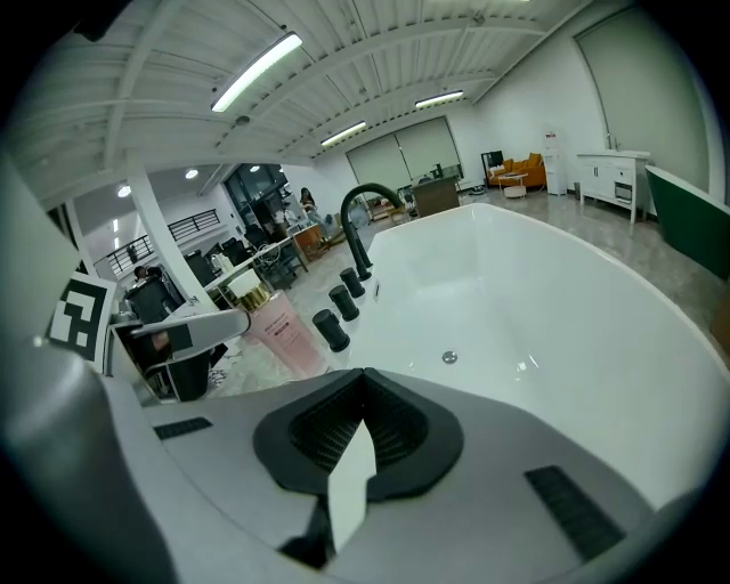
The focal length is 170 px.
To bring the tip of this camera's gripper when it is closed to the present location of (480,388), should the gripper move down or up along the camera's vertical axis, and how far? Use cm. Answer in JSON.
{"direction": "down", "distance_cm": 33.2}

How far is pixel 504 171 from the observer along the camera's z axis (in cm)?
346.0

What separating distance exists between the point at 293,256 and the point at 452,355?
3473 millimetres

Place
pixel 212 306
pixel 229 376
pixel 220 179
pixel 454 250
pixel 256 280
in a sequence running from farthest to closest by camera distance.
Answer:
pixel 220 179, pixel 212 306, pixel 229 376, pixel 454 250, pixel 256 280

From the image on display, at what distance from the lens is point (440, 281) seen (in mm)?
1148

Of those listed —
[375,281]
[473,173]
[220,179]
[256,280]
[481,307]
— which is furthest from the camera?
[220,179]

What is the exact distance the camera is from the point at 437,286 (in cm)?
115.1

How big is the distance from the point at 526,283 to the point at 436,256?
614 mm

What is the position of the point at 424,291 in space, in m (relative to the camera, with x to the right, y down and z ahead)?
(0.408, 0.016, 1.169)

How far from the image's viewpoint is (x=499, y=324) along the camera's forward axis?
0.710 meters

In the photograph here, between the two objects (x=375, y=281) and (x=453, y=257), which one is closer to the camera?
(x=375, y=281)

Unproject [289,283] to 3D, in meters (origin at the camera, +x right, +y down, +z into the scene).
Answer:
(-1.453, -0.108, 3.069)

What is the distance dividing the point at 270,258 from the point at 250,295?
10.174 ft

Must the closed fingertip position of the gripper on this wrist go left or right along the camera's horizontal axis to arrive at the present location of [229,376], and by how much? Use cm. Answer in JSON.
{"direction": "left", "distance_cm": 135.2}

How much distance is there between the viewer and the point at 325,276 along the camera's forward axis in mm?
2702

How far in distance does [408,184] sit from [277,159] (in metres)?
4.005

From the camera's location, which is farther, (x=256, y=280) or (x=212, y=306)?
(x=212, y=306)

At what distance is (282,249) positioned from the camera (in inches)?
125.64

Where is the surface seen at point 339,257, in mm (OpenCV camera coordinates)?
(-551, -648, 3420)

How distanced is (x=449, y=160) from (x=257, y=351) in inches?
266.42

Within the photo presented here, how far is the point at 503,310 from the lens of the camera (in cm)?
72.8

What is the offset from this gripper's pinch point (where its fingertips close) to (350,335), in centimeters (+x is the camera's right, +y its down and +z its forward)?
(-2.8, 5.1, 26.9)

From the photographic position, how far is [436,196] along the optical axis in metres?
1.717

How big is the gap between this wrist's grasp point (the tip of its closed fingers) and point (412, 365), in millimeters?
742

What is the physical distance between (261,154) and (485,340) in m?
5.088

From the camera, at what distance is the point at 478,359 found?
0.638 metres
